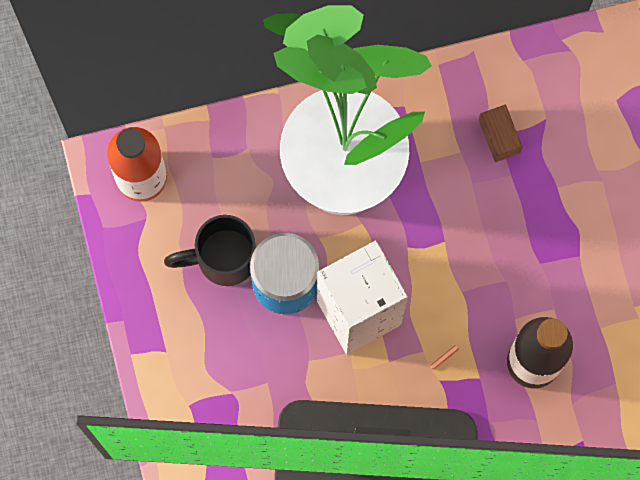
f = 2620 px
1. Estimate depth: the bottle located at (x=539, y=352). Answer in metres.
About 2.73 m.
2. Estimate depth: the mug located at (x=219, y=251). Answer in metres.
About 2.92 m.
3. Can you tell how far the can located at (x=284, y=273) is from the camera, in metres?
About 2.81 m.
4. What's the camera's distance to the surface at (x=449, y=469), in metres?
About 2.63 m.
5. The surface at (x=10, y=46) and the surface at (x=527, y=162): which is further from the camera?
The surface at (x=10, y=46).
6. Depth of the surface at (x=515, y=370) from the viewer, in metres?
About 2.85 m.
